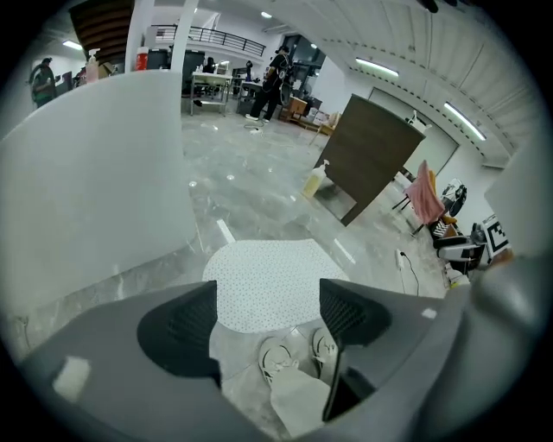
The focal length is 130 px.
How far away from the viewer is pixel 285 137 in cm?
204.4

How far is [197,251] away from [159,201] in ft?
0.893

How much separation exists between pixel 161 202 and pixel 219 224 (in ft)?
1.056

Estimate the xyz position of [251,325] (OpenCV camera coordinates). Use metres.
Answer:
(-0.072, 0.380, 0.372)

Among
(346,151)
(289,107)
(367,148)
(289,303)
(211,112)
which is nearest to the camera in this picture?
(289,303)

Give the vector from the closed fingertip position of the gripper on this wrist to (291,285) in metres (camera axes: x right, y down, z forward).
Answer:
(0.072, 0.235, 0.400)

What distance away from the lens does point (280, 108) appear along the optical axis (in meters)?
3.180

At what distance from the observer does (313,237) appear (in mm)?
726

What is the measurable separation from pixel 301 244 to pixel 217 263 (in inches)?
16.52

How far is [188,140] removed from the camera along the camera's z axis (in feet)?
3.660

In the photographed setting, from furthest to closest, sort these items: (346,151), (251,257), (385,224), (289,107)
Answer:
(289,107), (385,224), (346,151), (251,257)

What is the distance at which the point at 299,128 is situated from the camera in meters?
3.366

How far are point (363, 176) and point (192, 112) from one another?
9.484 feet

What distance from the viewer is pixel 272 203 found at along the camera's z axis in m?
0.817

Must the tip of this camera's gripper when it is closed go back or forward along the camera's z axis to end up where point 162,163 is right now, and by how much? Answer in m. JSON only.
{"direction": "forward", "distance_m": 0.132}

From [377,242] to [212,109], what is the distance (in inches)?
141.70

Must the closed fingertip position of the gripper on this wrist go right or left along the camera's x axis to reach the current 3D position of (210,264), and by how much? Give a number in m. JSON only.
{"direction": "left", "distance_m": 0.256}

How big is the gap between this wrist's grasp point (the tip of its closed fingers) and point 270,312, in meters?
0.432

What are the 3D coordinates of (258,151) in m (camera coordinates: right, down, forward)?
(-0.148, -0.708, 1.302)

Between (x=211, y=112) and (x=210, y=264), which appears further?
(x=211, y=112)

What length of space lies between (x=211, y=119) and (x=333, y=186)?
227.6cm

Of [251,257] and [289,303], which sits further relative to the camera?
[251,257]

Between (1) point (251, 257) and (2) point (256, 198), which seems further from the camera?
(2) point (256, 198)

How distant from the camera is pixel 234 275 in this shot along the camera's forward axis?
47.4 centimetres

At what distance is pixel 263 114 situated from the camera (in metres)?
2.573

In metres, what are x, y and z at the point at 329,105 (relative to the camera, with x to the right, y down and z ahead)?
(2.298, -4.513, 4.023)

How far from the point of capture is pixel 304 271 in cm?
56.8
